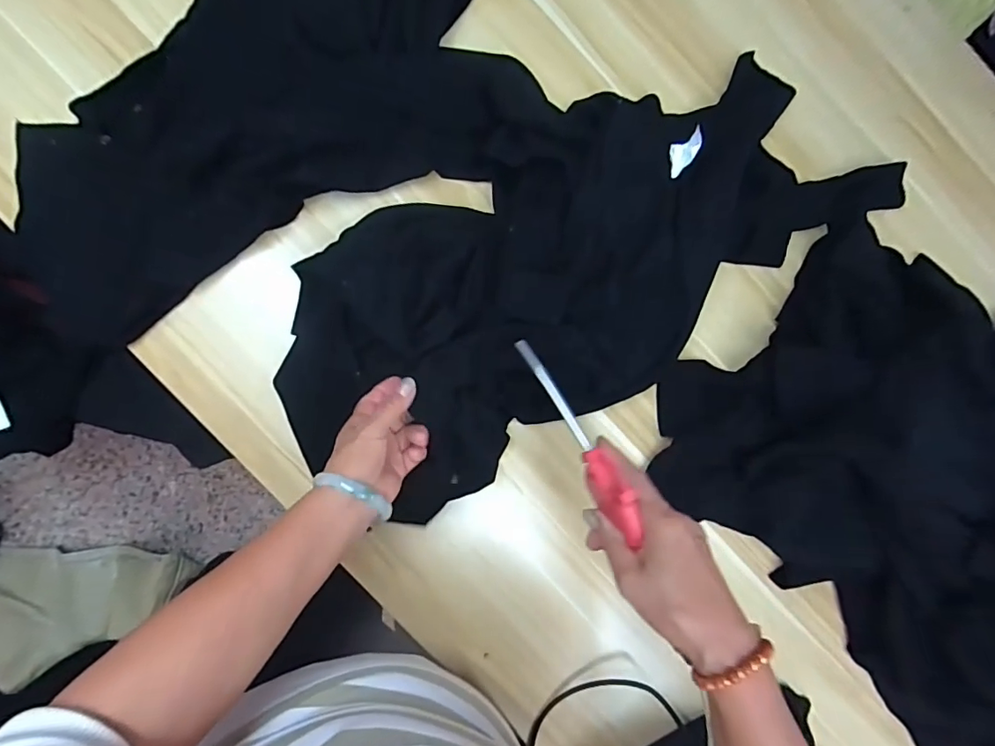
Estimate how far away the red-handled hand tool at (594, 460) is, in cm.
37.2
